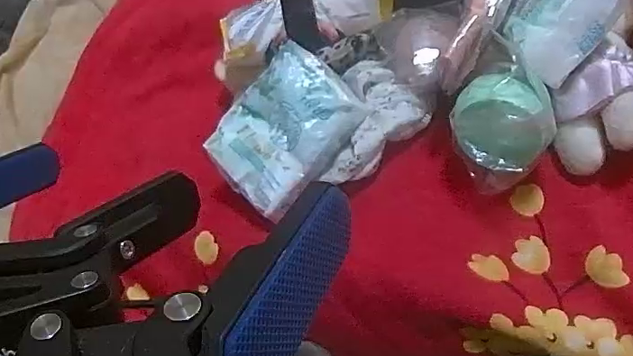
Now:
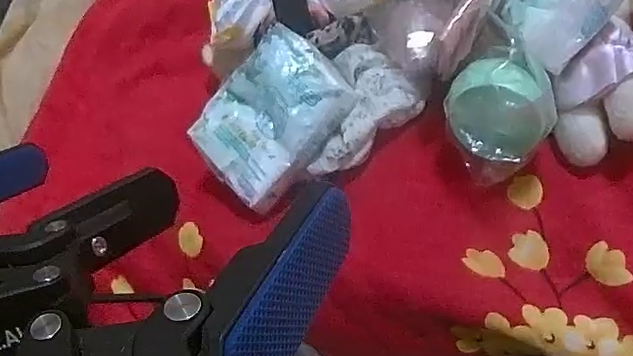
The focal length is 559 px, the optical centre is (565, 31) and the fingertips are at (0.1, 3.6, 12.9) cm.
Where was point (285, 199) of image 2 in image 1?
[295, 206]
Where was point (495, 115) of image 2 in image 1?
[498, 128]
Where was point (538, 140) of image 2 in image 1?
[539, 150]
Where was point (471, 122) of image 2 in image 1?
[475, 134]
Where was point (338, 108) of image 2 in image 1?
[349, 122]
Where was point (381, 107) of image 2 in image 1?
[390, 121]
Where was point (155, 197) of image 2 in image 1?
[178, 201]
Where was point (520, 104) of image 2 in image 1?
[522, 117]
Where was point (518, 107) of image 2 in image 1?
[520, 120]
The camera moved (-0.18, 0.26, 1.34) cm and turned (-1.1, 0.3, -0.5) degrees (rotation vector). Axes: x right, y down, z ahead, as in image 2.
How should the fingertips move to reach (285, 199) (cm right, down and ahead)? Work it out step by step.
In image 1: (295, 206)
Lens distortion: too large to triangulate
Depth by eye ≈ 23.3 cm
Right of the camera ≈ -13.3 cm
Down from the camera ≈ 8.0 cm
Offset = (right, down, depth) − fingertips = (-13.3, 8.0, 23.3) − (0.1, 3.6, 12.9) = (-13.4, 4.4, 10.4) cm
Would the fingertips close on that exact spot? no
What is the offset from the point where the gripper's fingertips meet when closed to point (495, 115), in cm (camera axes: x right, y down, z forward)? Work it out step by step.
In image 1: (498, 128)
Lens distortion: small
Without the rotation = (498, 128) rotated by (1.1, -0.3, 0.5) degrees = (494, 116)
Disparity in x = 494 − 495 = -1 px, too small to triangulate
Depth by eye ≈ 22.0 cm
Right of the camera = (x − centre x) × depth / focal length = (495 − 565) × 22.0 / 559 = -2.8 cm
Down from the camera = (y − centre y) × depth / focal length = (115 − 31) × 22.0 / 559 = 3.3 cm
Offset = (right, down, depth) − fingertips = (-2.8, 3.3, 22.0) − (0.1, 3.6, 12.9) = (-2.9, -0.3, 9.1) cm
Would the fingertips close on that exact spot? no
